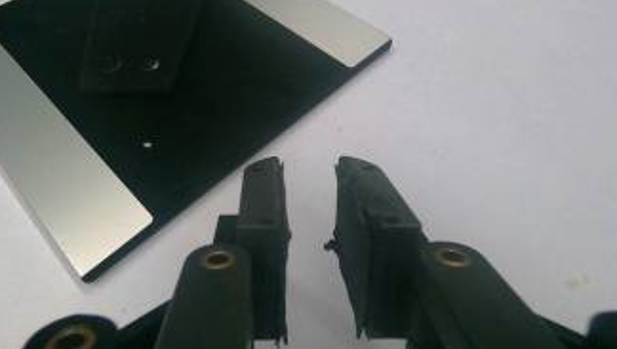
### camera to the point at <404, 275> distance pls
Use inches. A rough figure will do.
The camera is 3 inches from the point at <404, 275>.

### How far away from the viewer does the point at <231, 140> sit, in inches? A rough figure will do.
I'd say 6 inches.

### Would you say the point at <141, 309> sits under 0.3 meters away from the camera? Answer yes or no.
Yes

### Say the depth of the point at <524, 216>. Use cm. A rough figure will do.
That's 15 centimeters.

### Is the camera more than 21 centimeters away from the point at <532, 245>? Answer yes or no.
No

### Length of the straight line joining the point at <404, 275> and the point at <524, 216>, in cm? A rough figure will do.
roughly 10 centimeters

